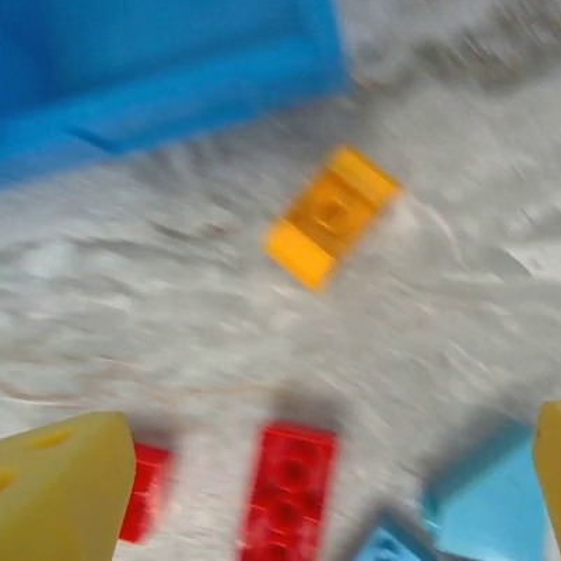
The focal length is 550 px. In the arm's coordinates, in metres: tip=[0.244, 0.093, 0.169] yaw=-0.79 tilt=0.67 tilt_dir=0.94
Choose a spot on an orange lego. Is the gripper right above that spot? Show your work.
Orange lego: pixel (332, 214)
Going straight down, the gripper lands at: (374, 381)
Error right in the picture: about -0.014 m
Error up in the picture: about 0.069 m
Picture right, in the arm's axes = (cos(yaw), sin(yaw)) = (cos(-0.79), sin(-0.79)) = (0.704, -0.710)
Picture up, in the arm's axes = (-sin(yaw), cos(yaw)) = (0.710, 0.704)
Move = error right * picture right + error up * picture up = -0.014 * (0.704, -0.710) + 0.069 * (0.710, 0.704) = (0.039, 0.059) m
Target = tip + move = (0.244, 0.093) + (0.039, 0.059) = (0.283, 0.152) m
Length of the move = sqrt(0.039^2 + 0.059^2) = 0.071 m
Lined up (within 0.02 m)? 0.071 >= 0.02, so no
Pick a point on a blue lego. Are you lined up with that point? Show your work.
Blue lego: pixel (484, 508)
Going straight down, the gripper lands at: (374, 381)
Error right in the picture: about 0.040 m
Error up in the picture: about -0.044 m
Picture right, in the arm's axes = (cos(yaw), sin(yaw)) = (cos(-0.79), sin(-0.79)) = (0.704, -0.710)
Picture up, in the arm's axes = (-sin(yaw), cos(yaw)) = (0.710, 0.704)
Move = error right * picture right + error up * picture up = 0.040 * (0.704, -0.710) + (-0.044) * (0.710, 0.704) = (-0.003, -0.059) m
Target = tip + move = (0.244, 0.093) + (-0.003, -0.059) = (0.241, 0.034) m
Length of the move = sqrt((-0.003)^2 + (-0.059)^2) = 0.059 m
Lined up (within 0.02 m)? 0.059 >= 0.02, so no
